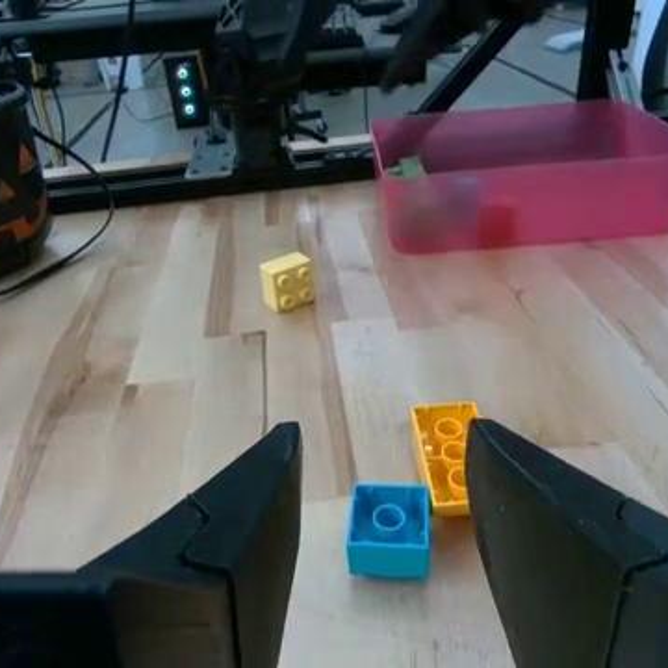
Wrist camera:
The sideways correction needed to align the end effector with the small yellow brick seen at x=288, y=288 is four centimetres to the left.
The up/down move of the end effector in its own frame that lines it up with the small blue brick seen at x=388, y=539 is ten centimetres down.
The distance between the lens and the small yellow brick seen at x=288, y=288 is forty-three centimetres.
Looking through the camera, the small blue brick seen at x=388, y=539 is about twenty-three centimetres away.
